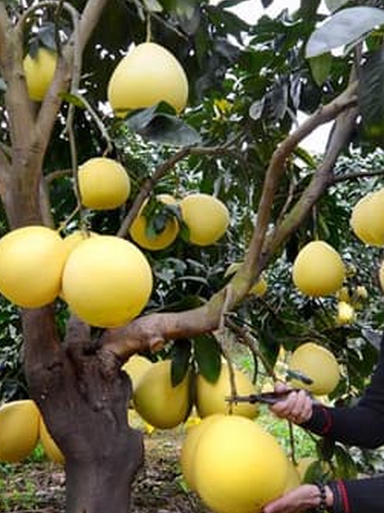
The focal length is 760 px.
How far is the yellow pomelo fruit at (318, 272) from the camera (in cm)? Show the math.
Endpoints: (317, 240), (317, 297)
Real span ≈ 15.7 cm
Apparent span = 297 - 240 = 57 px
Distance from the camera = focal length · real span / apparent span = 760 · 15.7 / 57 = 209.3 cm
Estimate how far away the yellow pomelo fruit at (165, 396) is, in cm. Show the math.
Endpoints: (162, 360), (162, 430)
Real span ≈ 17.5 cm
Apparent span = 430 - 360 = 70 px
Distance from the camera = focal length · real span / apparent span = 760 · 17.5 / 70 = 190.0 cm
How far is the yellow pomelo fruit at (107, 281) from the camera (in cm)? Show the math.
Endpoints: (107, 235), (107, 328)
Real span ≈ 15.8 cm
Apparent span = 328 - 235 = 93 px
Distance from the camera = focal length · real span / apparent span = 760 · 15.8 / 93 = 129.1 cm
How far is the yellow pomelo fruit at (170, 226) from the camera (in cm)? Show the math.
Endpoints: (158, 195), (158, 250)
Real span ≈ 13.6 cm
Apparent span = 250 - 195 = 55 px
Distance from the camera = focal length · real span / apparent span = 760 · 13.6 / 55 = 187.9 cm
